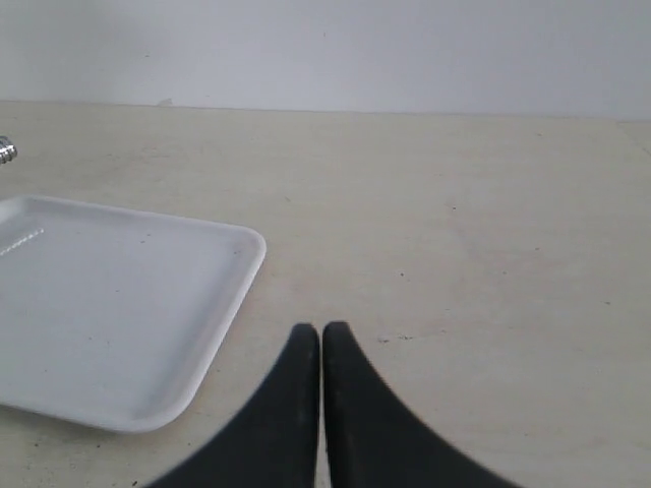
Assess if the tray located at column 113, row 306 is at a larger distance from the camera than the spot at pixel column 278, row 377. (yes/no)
yes
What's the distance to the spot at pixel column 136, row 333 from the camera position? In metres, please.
0.346
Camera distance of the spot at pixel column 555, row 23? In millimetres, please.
583
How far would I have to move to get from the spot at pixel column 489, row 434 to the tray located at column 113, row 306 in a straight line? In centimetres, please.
26.7
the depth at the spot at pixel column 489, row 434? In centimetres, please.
28.9
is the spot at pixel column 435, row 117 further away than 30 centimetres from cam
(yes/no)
yes
